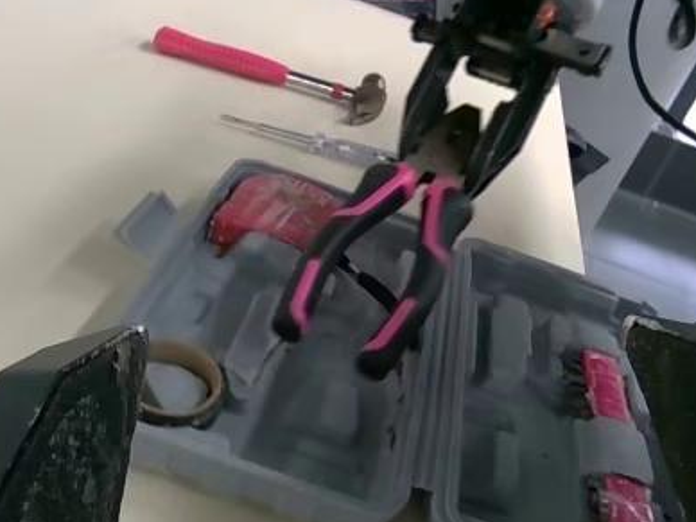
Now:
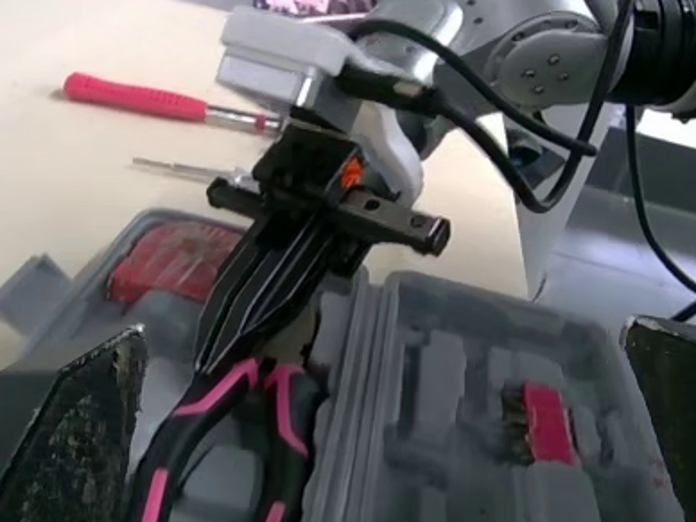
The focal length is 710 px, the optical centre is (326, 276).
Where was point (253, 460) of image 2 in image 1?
[349, 389]
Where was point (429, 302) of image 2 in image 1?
[497, 270]
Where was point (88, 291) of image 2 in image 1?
[195, 230]
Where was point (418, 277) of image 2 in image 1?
[487, 245]
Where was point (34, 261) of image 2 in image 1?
[153, 196]
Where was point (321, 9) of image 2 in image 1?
out of view
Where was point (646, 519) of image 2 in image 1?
hidden
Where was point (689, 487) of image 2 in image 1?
on the gripper
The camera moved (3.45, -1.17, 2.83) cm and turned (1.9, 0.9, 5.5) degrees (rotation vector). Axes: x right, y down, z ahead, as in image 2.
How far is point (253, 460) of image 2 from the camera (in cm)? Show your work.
Match in image 1: (349, 389)
Lens distortion: small
Without the rotation = (349, 389) rotated by (-1.9, -0.9, -5.5) degrees = (350, 411)
Parallax in x = 350 − 253 = 97 px
Pixels from centre = 350 − 326 = 24 px
Depth = (focal length × move right − pixels from centre × move ahead) / parallax = (710 × 3.45 − 24 × 2.83) / 97 = (2449.5 − 67.92) / 97 = 2381.58 / 97 = 24.6 cm
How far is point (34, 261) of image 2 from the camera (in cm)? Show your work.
Match in image 1: (153, 196)
Lens distortion: small
Without the rotation = (153, 196) rotated by (-1.9, -0.9, -5.5) degrees = (136, 237)
Parallax in x = 136 − 34 = 102 px
Pixels from centre = 136 − 326 = -190 px
Depth = (focal length × move right − pixels from centre × move ahead) / parallax = (710 × 3.45 − (-190) × 2.83) / 102 = (2449.5 − (-537.7)) / 102 = 2987.2 / 102 = 29.3 cm
